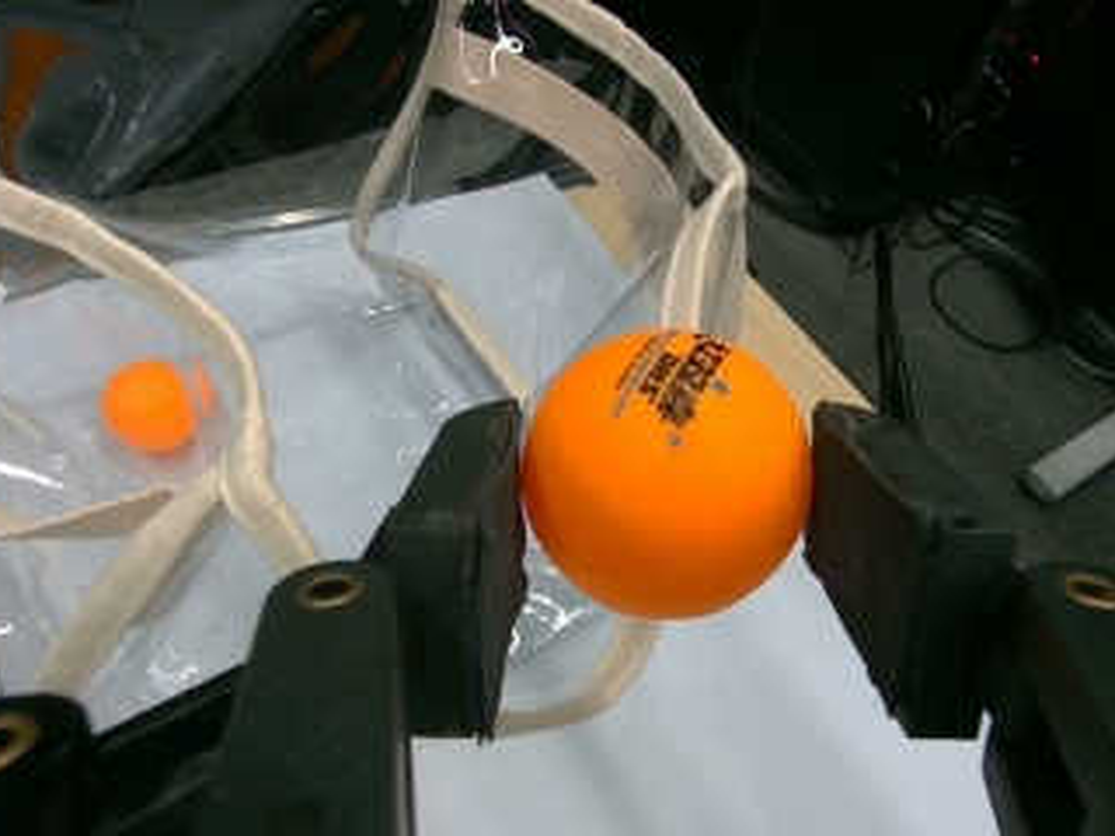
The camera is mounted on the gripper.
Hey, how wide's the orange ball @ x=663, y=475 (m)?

Just about 0.035 metres.

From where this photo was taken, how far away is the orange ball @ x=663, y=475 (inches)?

It's 3.3 inches away.

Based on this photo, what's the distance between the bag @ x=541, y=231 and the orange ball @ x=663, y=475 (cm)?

It's about 40.6 centimetres.

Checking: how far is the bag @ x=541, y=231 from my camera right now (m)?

Approximately 0.469 metres.

